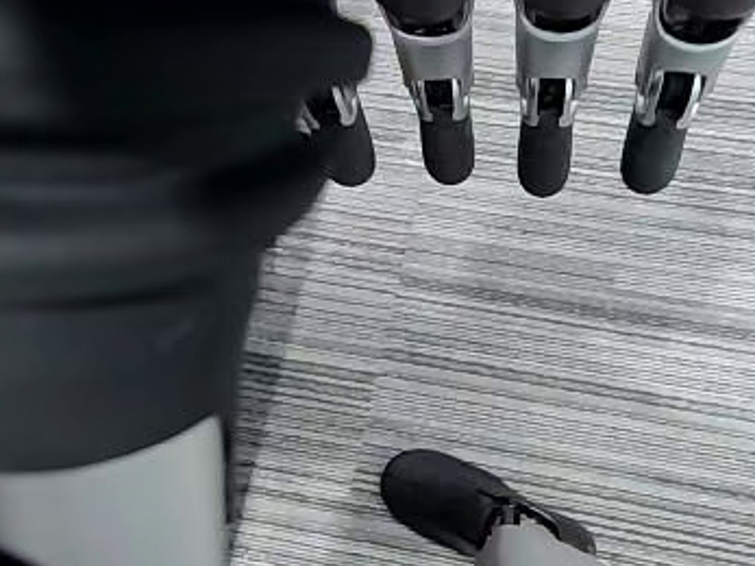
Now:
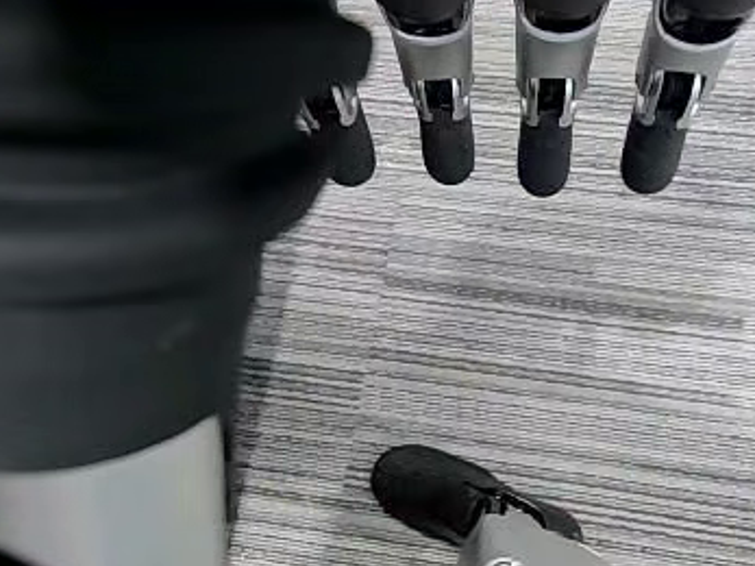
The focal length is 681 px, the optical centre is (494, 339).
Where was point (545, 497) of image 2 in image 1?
[557, 508]
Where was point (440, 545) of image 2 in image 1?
[449, 553]
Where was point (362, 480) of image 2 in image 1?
[371, 483]
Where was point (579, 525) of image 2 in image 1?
[593, 538]
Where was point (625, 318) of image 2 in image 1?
[645, 327]
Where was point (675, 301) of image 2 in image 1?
[697, 311]
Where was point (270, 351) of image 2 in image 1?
[282, 348]
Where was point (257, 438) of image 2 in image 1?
[265, 437]
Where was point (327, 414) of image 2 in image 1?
[337, 415]
